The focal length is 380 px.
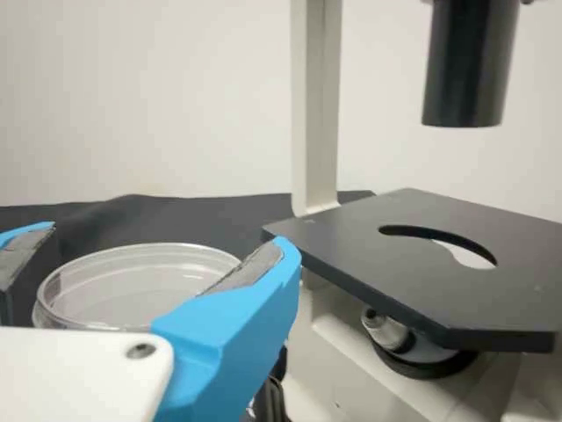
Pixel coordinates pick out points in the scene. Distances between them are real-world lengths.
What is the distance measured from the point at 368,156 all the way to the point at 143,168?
0.637 meters

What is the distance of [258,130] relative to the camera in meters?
1.063

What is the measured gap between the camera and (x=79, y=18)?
975 mm

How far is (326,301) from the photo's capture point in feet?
1.073

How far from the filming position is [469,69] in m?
0.215

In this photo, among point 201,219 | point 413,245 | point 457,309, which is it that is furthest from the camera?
point 201,219

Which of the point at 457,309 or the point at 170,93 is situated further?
the point at 170,93

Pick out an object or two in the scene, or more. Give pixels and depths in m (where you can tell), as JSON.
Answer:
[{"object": "petri dish", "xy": [133, 285]}, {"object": "microscope stage", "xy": [439, 255], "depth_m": 0.243}]

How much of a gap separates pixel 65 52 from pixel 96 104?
14.2 centimetres

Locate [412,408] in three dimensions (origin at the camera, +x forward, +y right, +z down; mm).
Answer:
(231, 81, 118)

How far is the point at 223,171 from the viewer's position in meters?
1.114

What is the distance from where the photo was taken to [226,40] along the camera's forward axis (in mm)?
978

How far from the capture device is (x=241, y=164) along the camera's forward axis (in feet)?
3.622

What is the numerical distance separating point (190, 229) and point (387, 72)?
0.594 meters

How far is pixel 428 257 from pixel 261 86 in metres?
0.866

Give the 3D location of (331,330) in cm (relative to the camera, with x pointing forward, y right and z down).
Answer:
(31.1, 4.4, 9.6)

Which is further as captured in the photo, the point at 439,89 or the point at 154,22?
the point at 154,22

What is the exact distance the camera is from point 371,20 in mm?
884
